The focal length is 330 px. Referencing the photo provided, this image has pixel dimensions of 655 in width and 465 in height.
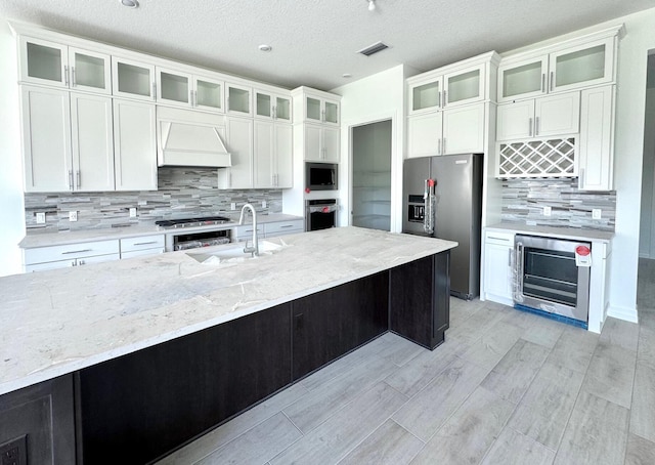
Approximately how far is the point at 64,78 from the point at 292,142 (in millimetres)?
2486

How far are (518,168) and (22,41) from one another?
15.1 feet

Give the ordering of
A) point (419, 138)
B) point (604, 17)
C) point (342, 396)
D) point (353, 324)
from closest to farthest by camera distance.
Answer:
1. point (342, 396)
2. point (353, 324)
3. point (604, 17)
4. point (419, 138)

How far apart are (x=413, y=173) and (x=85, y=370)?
354 cm

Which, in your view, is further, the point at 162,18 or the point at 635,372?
the point at 162,18

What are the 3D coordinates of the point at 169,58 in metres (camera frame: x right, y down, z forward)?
(-1.79, -1.96, 3.79)

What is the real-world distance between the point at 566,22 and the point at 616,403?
3116mm

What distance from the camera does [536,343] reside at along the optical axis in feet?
8.87

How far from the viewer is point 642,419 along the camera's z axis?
1.83 meters

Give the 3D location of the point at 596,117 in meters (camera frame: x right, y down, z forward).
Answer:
(2.40, -1.03, 2.98)

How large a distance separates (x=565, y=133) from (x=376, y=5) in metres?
2.10

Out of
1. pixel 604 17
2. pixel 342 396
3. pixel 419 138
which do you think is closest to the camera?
pixel 342 396

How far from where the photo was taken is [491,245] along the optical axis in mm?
3549

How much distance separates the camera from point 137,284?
4.86 feet

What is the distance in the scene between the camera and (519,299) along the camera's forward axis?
3326 mm

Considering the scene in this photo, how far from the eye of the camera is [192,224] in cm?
356

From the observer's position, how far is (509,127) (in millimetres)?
3508

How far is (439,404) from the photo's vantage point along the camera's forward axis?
1973 mm

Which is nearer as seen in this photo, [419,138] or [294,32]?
[294,32]

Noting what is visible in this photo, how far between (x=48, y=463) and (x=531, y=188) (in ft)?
13.9

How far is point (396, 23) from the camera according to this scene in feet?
9.79

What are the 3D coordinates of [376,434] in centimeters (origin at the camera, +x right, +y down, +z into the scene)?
(25, 106, 175)

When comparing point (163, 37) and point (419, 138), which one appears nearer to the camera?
point (163, 37)
